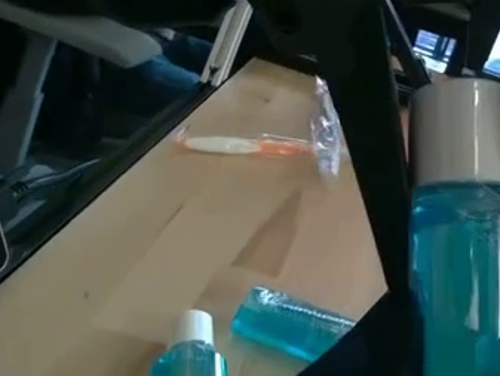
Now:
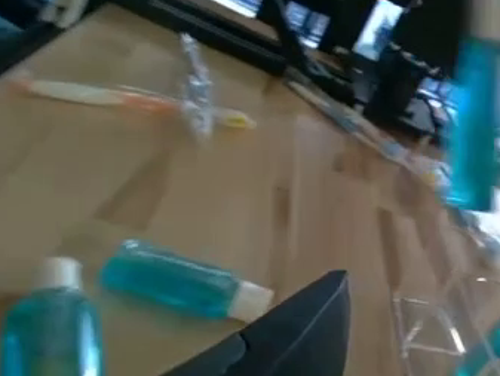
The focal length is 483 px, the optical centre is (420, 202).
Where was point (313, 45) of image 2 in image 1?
[442, 69]
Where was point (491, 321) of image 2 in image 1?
out of view
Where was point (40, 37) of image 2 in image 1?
[197, 98]
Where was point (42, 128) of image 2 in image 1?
[193, 181]
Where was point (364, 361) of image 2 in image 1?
out of view
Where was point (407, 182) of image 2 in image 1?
out of view
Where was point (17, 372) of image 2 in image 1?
out of view
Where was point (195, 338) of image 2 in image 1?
out of view
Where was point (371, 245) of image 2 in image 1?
out of view
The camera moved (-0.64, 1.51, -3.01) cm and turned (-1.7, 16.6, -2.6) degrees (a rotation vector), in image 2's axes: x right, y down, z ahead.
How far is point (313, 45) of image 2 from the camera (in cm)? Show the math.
Same point in image 1: (442, 69)
Lens distortion: small
Corrected for the turn = (442, 69) rotated by (1.7, -16.6, 2.6) degrees = (306, 47)
Disparity in x = 306 - 313 = -7 px, too small to triangulate
Depth ≈ 75.4 cm
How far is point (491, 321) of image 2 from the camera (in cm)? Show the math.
Same point in image 1: out of view, so can't triangulate
Depth ≈ 43.7 cm
